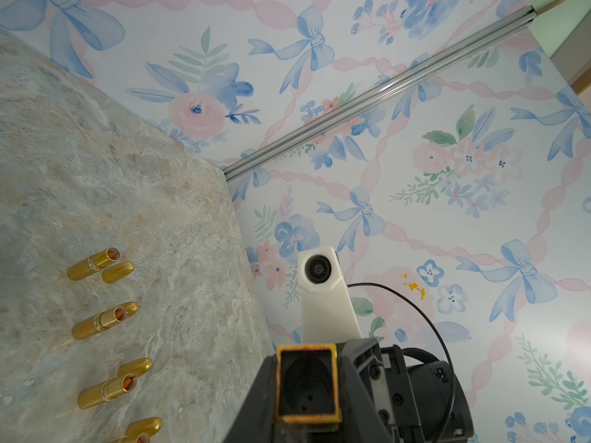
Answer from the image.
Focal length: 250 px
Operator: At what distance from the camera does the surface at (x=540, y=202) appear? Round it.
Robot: Approx. 22 in
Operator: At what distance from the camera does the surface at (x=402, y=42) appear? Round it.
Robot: Approx. 24 in
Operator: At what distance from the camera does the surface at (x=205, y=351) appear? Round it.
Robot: Approx. 18 in
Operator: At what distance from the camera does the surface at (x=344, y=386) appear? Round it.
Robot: Approx. 3 in
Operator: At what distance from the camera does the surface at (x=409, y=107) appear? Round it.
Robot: Approx. 27 in
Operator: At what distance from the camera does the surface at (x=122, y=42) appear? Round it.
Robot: Approx. 17 in
